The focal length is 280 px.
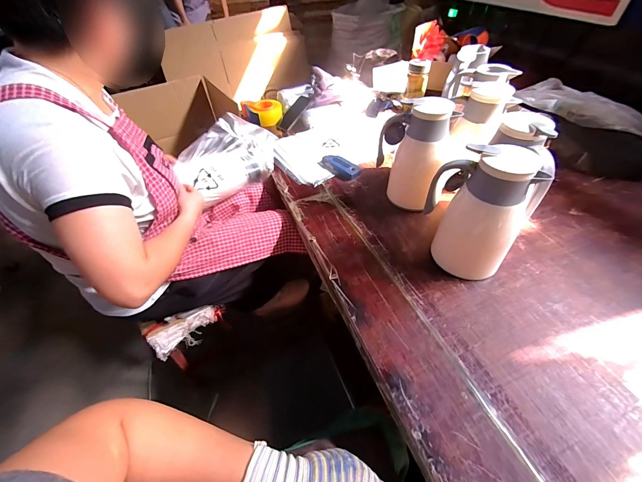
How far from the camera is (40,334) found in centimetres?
132.7

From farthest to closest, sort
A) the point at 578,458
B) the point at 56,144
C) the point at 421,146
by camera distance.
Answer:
the point at 421,146
the point at 56,144
the point at 578,458

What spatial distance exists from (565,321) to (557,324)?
0.65 inches

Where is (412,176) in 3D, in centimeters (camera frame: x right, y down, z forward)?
(22.0, -15.6, 66.7)

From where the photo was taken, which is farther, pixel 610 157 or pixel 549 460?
pixel 610 157

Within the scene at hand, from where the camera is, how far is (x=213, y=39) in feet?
6.607

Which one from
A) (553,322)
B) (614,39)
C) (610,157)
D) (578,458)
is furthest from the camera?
(614,39)

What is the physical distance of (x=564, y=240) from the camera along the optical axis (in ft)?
2.035

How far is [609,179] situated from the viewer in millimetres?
733

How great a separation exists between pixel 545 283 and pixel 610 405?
0.213 metres

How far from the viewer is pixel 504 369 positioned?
1.496 ft

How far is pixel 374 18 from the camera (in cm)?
198.9

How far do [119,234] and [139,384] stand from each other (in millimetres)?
983

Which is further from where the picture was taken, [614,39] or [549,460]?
[614,39]

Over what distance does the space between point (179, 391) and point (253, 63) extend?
2.165 metres

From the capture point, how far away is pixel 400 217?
71.1 cm

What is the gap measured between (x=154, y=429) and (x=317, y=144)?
0.884 meters

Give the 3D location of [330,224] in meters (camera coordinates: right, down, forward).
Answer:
(0.023, -0.041, 0.703)

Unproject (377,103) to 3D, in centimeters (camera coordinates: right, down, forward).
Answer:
(22.0, -53.4, 107.5)

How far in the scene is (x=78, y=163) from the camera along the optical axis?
1.419 ft

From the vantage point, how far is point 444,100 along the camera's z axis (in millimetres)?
580

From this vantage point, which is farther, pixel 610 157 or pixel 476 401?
pixel 610 157

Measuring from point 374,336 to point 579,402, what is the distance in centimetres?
31.2
